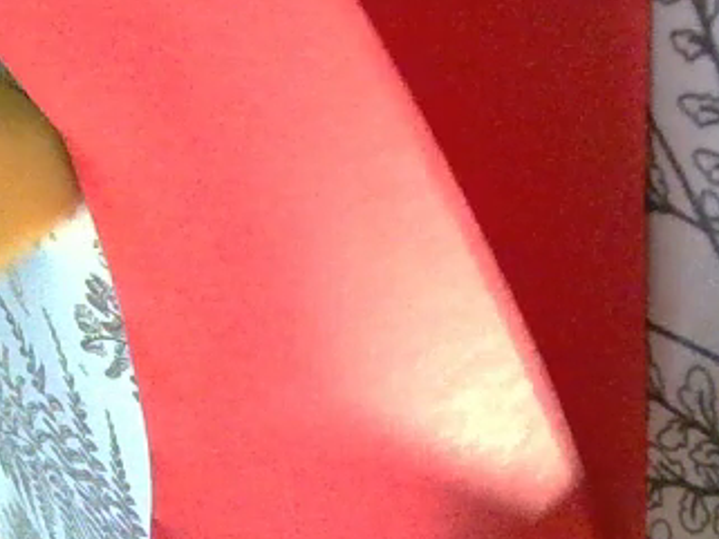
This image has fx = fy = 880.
Compute the depth of the spot at <543, 314> in camera coordinates. Measure in centimeters. Answer: 6.3 cm.
Compute the depth of the paper at <337, 242> in camera coordinates. Measure in centimeters. Answer: 8.3 cm.
Compute the depth of the spot at <323, 376> in camera coordinates. Measure in centimeters. Answer: 9.3 cm.
Compute the depth of the spot at <281, 307> in camera coordinates. Measure in centimeters. Answer: 9.6 cm.
